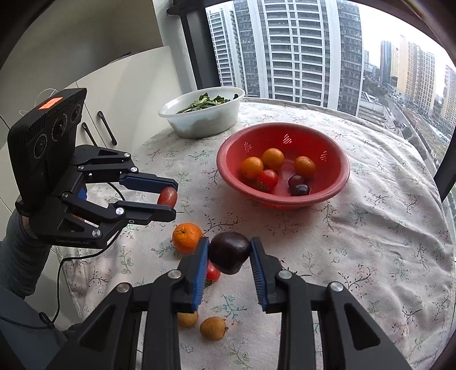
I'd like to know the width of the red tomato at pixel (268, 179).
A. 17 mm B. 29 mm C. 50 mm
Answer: B
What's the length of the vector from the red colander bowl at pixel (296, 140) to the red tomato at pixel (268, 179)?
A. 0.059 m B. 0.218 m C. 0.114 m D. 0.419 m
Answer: C
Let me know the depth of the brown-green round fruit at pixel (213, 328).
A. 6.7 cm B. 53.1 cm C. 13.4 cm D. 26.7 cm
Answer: C
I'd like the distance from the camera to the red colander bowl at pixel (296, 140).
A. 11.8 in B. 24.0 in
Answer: A
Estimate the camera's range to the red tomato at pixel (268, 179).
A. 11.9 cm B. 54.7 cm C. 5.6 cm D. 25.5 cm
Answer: D
